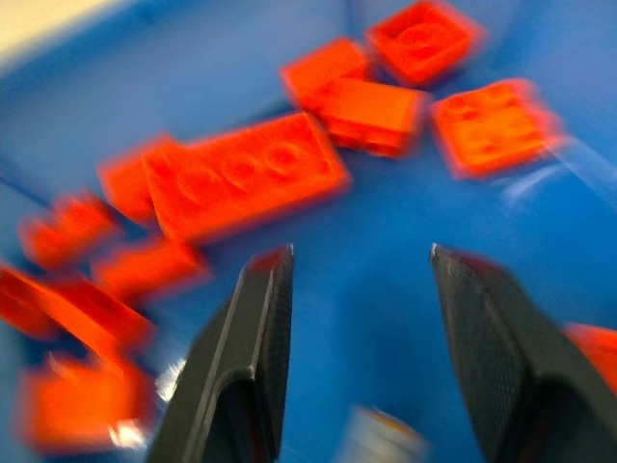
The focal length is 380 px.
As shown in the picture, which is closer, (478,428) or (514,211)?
(478,428)

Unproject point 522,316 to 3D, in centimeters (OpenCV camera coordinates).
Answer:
(3.8, 1.5, 6.6)

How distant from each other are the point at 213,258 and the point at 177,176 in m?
0.032

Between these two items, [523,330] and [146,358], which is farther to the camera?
[146,358]

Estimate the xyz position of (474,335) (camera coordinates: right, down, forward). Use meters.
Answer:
(0.035, 0.021, 0.077)

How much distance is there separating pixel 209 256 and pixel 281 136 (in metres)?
0.051

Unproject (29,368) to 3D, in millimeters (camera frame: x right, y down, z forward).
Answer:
(-90, 45, 123)

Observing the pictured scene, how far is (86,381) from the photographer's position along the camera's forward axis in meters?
0.117

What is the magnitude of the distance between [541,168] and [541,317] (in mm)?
96

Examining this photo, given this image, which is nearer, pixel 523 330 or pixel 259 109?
pixel 523 330

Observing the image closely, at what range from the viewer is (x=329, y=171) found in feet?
0.433

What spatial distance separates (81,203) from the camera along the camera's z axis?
0.475 ft

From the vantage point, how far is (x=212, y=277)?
0.136m

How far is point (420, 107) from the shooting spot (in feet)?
0.508

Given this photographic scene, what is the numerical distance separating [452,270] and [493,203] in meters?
0.061

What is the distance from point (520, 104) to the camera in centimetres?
14.2

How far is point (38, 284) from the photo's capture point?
0.129 meters

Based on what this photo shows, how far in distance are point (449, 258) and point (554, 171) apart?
79 mm

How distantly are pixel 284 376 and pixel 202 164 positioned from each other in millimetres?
85

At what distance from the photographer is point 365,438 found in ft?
0.319

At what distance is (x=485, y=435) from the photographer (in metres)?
0.071
